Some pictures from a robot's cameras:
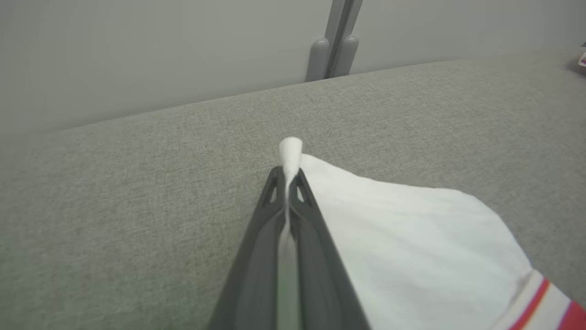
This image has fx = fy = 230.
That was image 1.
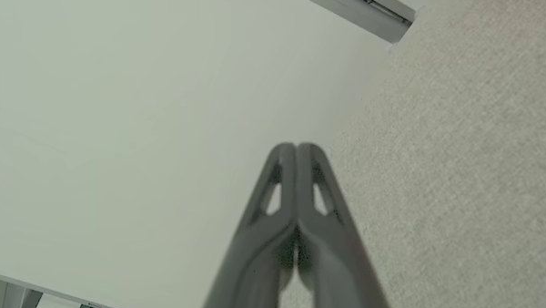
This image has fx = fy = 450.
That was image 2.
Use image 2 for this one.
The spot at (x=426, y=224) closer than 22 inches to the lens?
yes
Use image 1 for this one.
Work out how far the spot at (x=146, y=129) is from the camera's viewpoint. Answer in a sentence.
Seen from the camera, the spot at (x=146, y=129) lies at a depth of 6.4 inches.
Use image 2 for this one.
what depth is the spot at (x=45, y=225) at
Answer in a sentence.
The spot at (x=45, y=225) sits 41.2 inches from the camera.
